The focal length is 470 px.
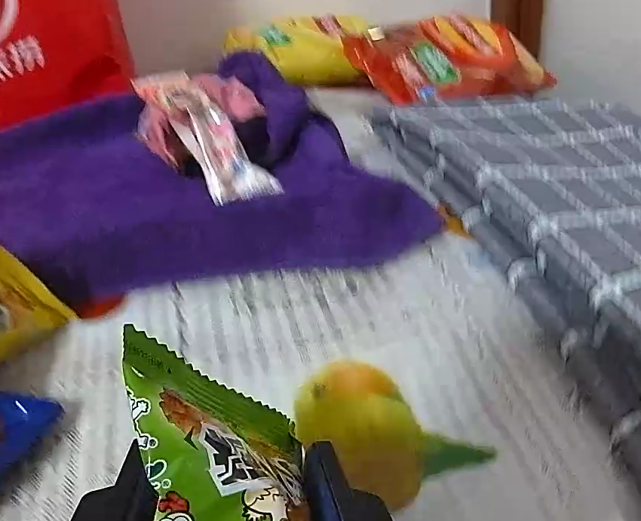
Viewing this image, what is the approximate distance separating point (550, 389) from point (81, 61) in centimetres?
41.6

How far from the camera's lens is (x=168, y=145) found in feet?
0.859

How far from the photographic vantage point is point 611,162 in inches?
10.79

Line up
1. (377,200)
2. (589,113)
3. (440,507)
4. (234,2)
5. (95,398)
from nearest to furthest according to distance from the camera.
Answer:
(440,507) → (95,398) → (377,200) → (589,113) → (234,2)

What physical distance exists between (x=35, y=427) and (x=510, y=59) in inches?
17.56

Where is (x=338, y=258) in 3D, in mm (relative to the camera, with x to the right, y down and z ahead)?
(8, -1, 214)

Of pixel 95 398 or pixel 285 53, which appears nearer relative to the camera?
pixel 95 398

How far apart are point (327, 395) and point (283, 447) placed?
0.059m

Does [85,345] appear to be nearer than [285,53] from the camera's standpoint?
Yes

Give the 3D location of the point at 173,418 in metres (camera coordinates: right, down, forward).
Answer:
(-0.030, 0.032, 0.087)

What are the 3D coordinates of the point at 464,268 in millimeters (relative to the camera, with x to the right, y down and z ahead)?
(70, 2, 217)

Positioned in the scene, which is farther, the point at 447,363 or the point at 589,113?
the point at 589,113

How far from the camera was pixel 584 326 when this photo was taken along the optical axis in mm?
169

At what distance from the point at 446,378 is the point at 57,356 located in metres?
0.163

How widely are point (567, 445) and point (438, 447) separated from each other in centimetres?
5.2

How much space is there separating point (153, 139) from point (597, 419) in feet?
0.916

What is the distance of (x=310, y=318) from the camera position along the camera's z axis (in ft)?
0.638

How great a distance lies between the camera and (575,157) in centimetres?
26.9

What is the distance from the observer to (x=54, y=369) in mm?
171

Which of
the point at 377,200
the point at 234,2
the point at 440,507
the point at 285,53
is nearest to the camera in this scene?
the point at 440,507

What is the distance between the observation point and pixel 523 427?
15.2cm

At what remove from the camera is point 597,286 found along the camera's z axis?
165 mm

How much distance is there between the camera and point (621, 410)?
0.142m
